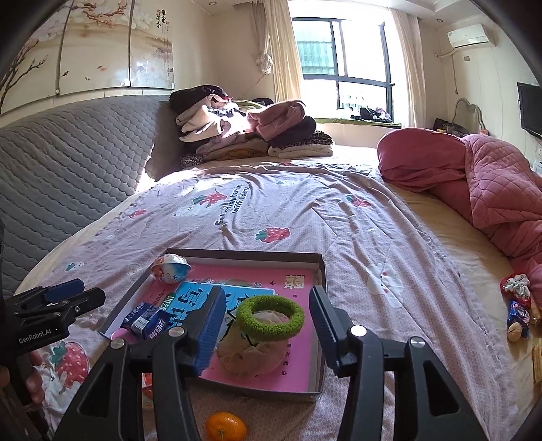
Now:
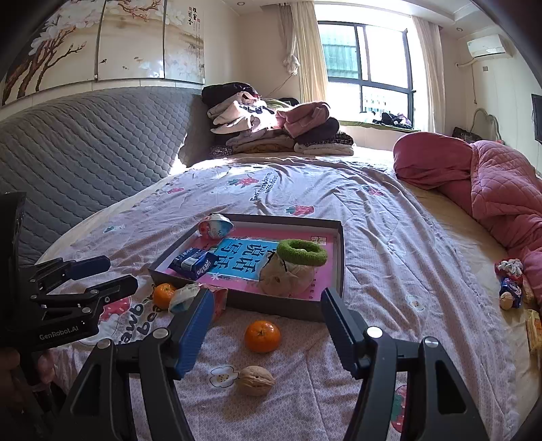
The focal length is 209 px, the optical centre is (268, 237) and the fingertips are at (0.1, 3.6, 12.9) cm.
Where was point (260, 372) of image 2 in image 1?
out of view
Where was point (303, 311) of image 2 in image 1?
[274, 396]
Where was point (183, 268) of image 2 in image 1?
[134, 332]
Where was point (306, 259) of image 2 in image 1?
[273, 336]
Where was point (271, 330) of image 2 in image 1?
[233, 426]
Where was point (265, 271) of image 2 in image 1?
[223, 345]
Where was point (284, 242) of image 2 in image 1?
[244, 307]
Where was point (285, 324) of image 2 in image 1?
[252, 409]
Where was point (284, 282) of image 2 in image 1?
[248, 358]
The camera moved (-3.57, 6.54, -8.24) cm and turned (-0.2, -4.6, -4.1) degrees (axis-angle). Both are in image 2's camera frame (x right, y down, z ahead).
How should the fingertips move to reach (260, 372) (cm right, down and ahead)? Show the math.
In image 1: out of view, so can't triangulate
Depth: about 17.1 cm
Right of the camera: about -0.8 cm
Down from the camera: about 13.0 cm
Offset = (right, down, depth) - fingertips = (-0.8, 13.0, 17.1) - (0.1, 3.6, 12.9) = (-0.9, 9.4, 4.2) cm
Would the fingertips close on that exact spot? no
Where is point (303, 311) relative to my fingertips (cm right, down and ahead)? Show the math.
In image 1: (274, 396)
Lens distortion: too large to triangulate
Depth: about 24.2 cm
Right of the camera: about 4.3 cm
Down from the camera: about 9.0 cm
Offset = (right, down, depth) - fingertips = (4.3, 9.0, 24.2) - (0.1, 3.6, 12.9) = (4.2, 5.4, 11.3) cm
Would the fingertips close on that exact spot? no
